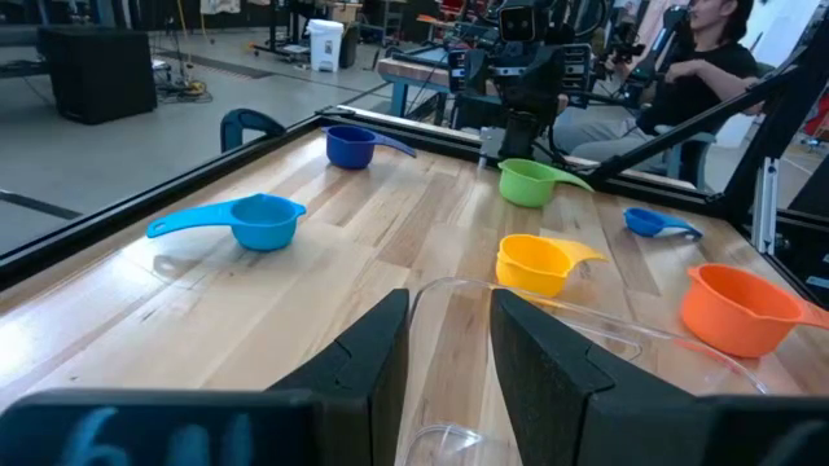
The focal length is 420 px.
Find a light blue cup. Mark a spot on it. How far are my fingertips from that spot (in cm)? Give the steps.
Where the fingertips would meet: at (455, 310), depth ≈ 11.0 cm
Light blue cup: at (261, 215), depth ≈ 42.7 cm
Ahead = object depth − fingertip depth = 42.7 − 11.0 = 31.7 cm
Right of the fingertips ≈ -16.9 cm
Down from the fingertips ≈ -4.1 cm
Total distance = √(ahead² + right² + down²) = √(31.7² + (-16.9)² + (-4.1)²) = 36.2 cm
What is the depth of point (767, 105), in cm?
62.6
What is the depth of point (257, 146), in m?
0.611
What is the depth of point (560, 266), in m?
0.418
